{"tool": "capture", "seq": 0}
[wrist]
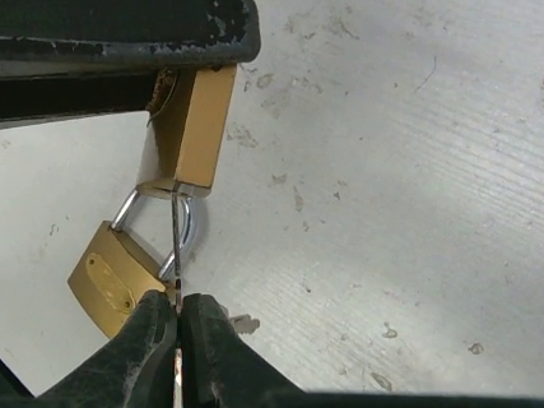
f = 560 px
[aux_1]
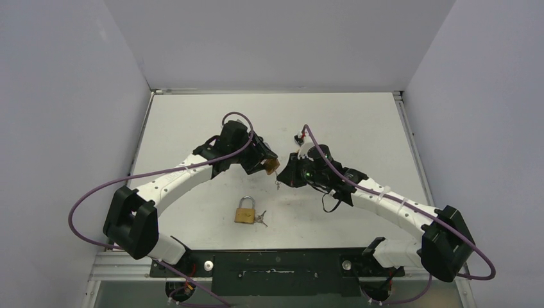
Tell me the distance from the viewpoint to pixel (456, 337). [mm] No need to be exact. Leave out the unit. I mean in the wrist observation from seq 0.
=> 259
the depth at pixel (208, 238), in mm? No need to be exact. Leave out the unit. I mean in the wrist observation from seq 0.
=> 316
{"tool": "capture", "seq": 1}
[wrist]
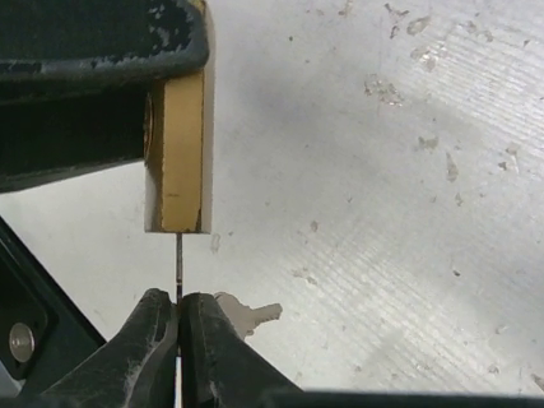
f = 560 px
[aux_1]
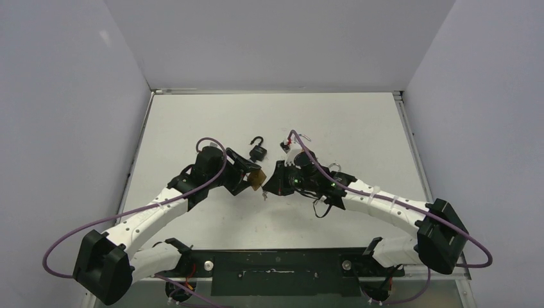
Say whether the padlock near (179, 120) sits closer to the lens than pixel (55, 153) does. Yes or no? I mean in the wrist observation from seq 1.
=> Yes.
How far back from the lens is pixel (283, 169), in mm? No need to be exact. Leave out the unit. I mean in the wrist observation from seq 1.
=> 305
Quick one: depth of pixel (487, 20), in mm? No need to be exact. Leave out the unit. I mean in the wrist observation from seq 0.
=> 268
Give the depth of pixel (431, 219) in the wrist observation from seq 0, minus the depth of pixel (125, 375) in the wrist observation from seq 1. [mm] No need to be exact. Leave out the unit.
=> 185
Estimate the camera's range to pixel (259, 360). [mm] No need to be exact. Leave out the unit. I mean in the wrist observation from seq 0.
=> 94
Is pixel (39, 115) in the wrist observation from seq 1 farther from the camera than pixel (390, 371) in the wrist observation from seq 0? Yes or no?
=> No.
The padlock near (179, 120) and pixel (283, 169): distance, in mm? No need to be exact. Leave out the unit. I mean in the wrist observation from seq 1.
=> 189
